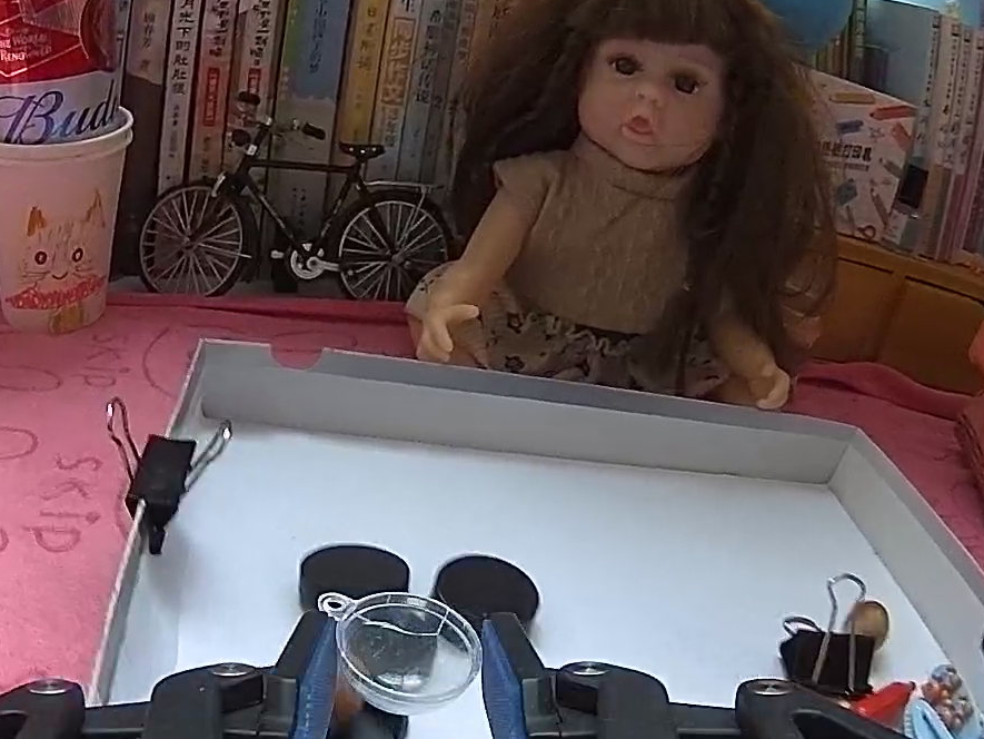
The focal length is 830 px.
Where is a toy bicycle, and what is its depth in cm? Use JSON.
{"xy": [219, 230], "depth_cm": 42.8}
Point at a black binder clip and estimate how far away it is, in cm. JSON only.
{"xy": [157, 471], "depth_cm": 23.6}
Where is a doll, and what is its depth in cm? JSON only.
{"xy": [639, 190], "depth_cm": 36.8}
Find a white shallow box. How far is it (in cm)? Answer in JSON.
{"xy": [671, 531], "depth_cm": 32.2}
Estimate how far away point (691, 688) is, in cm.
24.9
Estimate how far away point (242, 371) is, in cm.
32.3
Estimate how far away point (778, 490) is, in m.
0.364
